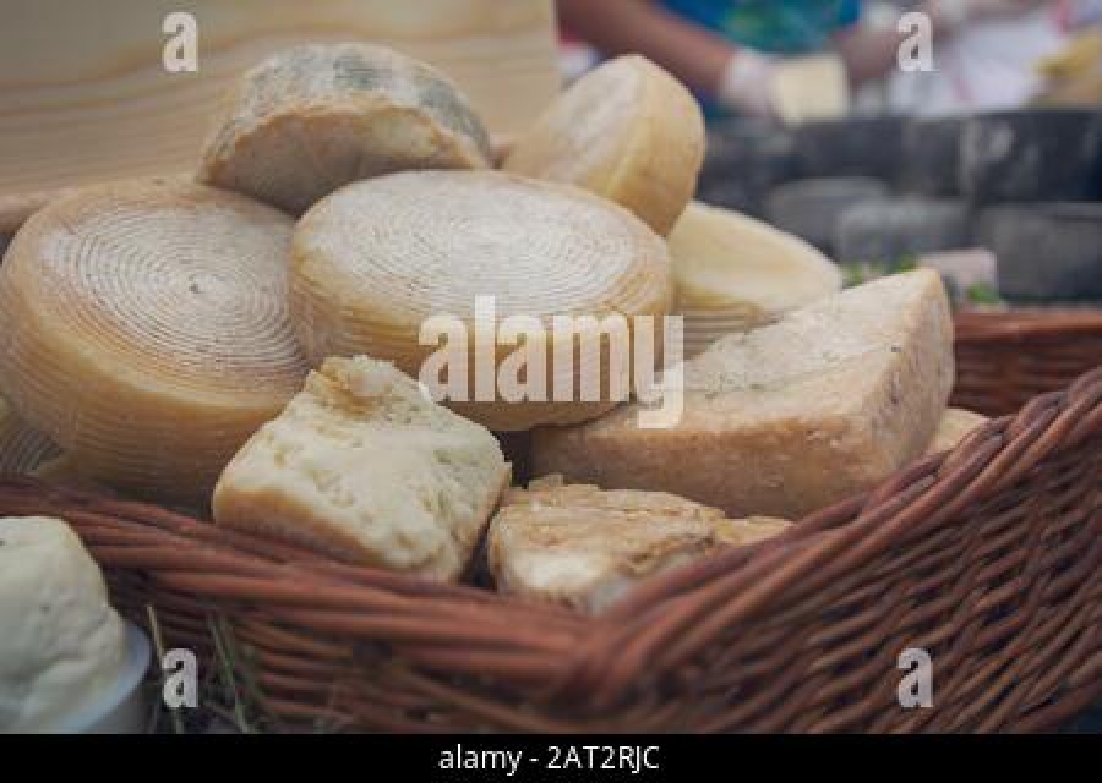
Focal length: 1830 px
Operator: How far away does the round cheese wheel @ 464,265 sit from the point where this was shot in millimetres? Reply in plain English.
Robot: Estimated at 860 millimeters.
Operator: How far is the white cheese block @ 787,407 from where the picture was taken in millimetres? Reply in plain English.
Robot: 829 millimeters from the camera.
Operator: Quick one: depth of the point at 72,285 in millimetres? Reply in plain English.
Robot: About 846 millimeters from the camera.
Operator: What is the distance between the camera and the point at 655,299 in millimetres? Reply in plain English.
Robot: The depth is 875 millimeters.
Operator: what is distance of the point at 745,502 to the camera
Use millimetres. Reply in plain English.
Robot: About 837 millimeters from the camera.
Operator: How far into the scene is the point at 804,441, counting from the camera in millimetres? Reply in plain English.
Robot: About 815 millimeters from the camera.
